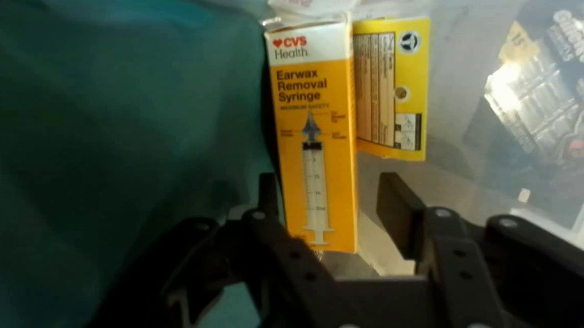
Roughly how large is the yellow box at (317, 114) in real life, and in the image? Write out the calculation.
Actual size ~ 13.3 cm
Opposite edges: (307, 24), (333, 250)
Size in pixels = sqrt((333 - 307)**2 + (250 - 24)**2) = 227 px
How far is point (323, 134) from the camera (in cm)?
20.7
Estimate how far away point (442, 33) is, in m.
0.351
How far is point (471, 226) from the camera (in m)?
0.126
